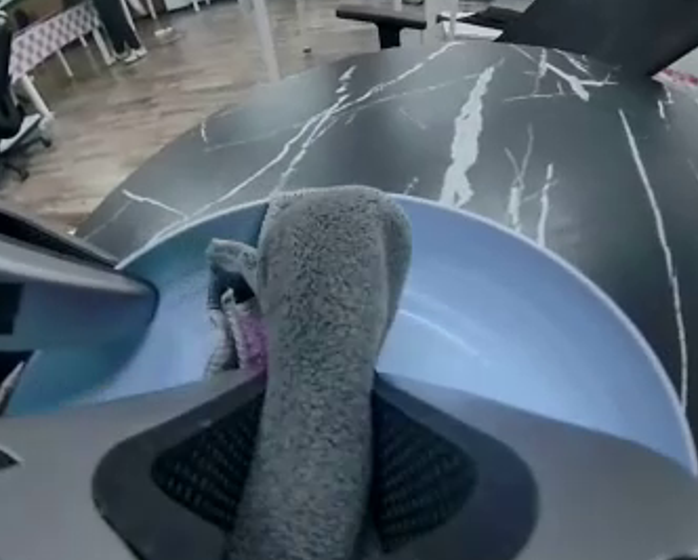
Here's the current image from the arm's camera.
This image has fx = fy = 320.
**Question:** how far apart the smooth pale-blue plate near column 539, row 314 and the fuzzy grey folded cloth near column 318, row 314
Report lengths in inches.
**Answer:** 3.6in.

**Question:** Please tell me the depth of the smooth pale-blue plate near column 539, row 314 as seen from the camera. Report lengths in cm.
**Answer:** 12.3cm.

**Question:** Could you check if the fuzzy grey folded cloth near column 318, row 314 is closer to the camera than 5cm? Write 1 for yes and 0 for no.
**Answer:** 0

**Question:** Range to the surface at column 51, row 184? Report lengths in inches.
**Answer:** 55.7in.

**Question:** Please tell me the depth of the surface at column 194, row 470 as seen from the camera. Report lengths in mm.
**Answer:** 73mm.

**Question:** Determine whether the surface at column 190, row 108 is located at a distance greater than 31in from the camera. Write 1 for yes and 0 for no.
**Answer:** 1

